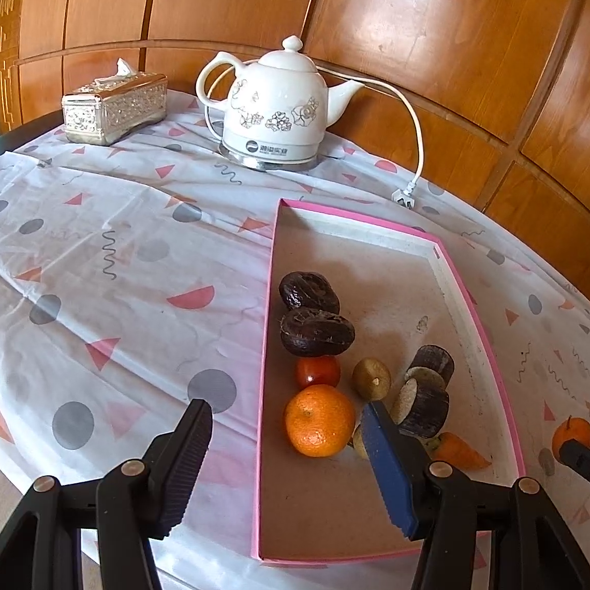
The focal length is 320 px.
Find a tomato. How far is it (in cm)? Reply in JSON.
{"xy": [320, 368], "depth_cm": 18.9}
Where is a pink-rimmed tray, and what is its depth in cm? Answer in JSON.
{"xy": [395, 280], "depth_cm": 29.7}
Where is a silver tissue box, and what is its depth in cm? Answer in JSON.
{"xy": [105, 109], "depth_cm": 34.8}
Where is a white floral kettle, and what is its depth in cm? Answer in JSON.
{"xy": [280, 107], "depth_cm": 33.5}
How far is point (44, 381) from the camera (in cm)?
16.4
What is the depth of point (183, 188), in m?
0.325
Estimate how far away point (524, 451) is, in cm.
20.9
